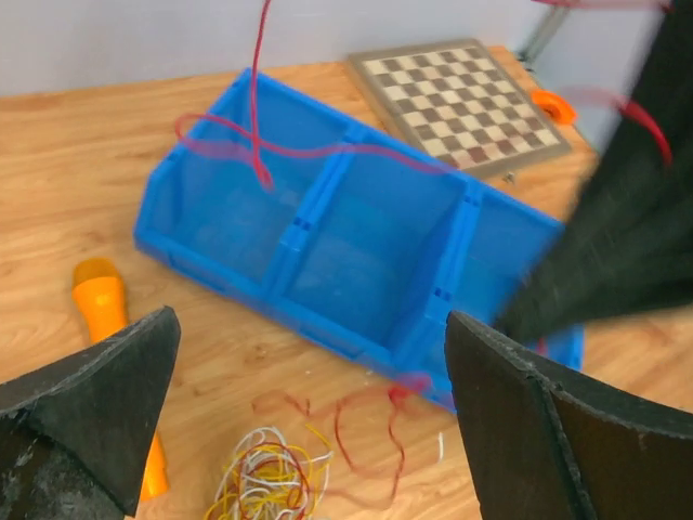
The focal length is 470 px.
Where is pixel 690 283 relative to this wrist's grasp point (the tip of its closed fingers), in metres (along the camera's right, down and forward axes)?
(0.131, -0.011, 0.020)

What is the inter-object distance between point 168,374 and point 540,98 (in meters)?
0.894

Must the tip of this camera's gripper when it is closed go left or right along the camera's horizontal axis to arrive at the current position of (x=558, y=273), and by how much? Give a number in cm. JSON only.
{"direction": "right", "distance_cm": 8.1}

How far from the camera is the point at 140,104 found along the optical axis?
0.619 m

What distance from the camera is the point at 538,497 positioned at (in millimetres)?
93

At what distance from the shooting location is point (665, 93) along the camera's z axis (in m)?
0.149

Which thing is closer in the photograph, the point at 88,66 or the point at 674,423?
the point at 674,423

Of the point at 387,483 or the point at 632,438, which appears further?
the point at 387,483

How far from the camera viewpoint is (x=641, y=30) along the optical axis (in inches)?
32.26

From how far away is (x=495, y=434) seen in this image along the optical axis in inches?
4.45

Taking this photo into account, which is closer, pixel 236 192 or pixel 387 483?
pixel 387 483

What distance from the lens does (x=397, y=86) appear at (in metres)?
0.755

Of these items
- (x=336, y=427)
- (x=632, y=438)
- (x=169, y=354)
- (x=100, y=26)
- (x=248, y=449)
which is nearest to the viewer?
(x=632, y=438)

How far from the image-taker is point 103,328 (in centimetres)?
42.5

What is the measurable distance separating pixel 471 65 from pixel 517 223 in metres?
0.404

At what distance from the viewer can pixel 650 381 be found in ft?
2.052

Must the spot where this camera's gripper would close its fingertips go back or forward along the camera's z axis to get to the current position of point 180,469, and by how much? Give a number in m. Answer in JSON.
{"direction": "forward", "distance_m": 0.267}

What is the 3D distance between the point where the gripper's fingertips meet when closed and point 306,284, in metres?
0.402

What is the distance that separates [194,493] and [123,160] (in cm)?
39.6

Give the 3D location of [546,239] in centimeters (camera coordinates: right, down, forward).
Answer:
(23.5, -2.4, 57.1)

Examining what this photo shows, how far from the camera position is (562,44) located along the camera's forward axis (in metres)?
0.940

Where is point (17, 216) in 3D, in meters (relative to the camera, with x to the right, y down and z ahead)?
(-0.364, -0.049, 0.491)

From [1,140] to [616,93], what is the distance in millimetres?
980

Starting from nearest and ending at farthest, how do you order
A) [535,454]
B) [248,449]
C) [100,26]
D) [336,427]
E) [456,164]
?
[535,454], [248,449], [336,427], [100,26], [456,164]

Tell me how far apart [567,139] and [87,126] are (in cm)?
76.7

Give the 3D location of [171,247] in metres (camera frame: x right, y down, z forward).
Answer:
(-0.179, -0.013, 0.467)

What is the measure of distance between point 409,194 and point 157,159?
32.4 centimetres
